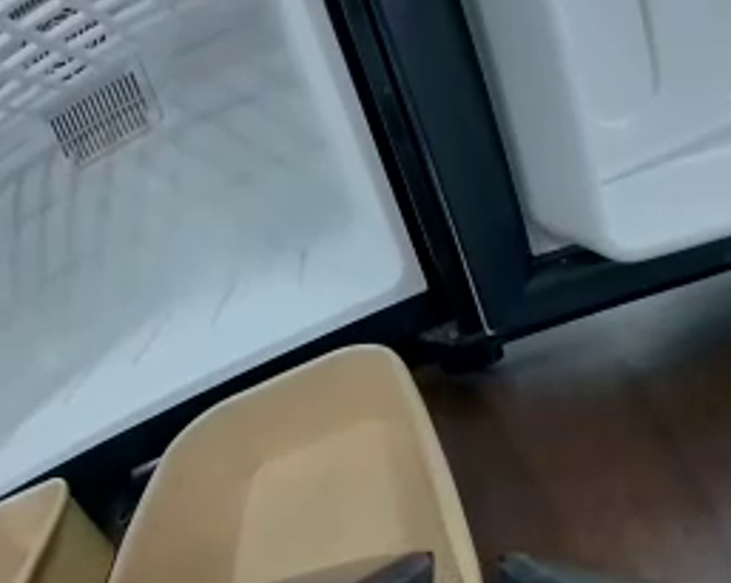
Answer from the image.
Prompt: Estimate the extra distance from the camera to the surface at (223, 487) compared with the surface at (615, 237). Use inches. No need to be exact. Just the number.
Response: 3

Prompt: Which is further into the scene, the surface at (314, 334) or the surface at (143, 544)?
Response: surface at (314, 334)

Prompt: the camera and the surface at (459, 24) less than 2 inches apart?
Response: No

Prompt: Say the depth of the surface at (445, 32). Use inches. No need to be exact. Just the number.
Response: 5

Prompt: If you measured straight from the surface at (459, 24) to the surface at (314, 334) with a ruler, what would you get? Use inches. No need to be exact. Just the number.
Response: 6

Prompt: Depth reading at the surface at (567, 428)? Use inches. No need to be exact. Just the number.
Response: 6

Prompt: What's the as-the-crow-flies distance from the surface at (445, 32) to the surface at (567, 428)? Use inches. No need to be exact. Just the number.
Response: 6

